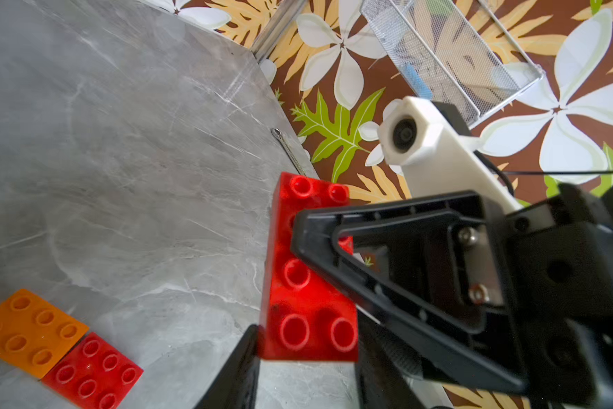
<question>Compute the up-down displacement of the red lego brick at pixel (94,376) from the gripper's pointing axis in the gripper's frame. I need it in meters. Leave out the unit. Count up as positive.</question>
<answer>-0.085</answer>
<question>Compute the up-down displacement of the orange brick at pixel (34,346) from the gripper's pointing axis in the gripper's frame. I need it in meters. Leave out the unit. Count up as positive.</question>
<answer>-0.055</answer>
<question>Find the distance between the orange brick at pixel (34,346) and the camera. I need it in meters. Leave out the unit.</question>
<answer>0.149</answer>
